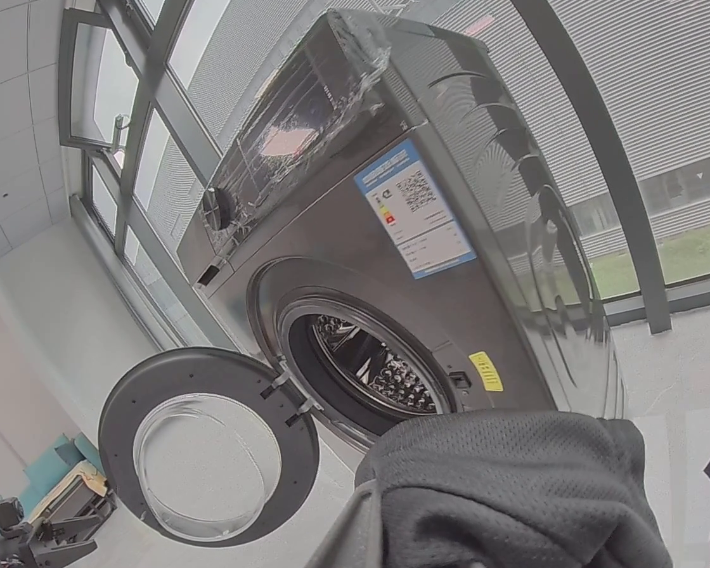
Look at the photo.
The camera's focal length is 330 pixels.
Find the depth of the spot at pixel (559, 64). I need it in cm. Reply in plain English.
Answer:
Maybe 56.9 centimeters.
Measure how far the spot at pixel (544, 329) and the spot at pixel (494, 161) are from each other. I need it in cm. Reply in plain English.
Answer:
roughly 17.9 centimeters
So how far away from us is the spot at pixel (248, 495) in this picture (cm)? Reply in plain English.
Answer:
59.6 centimeters or so.
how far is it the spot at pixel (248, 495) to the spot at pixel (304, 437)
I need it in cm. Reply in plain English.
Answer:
I'd say 18.4 centimeters.
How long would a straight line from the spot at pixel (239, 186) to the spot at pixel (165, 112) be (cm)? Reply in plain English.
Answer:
Somewhere around 158.4 centimeters.
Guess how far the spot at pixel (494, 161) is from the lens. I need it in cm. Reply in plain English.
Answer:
I'd say 31.4 centimeters.
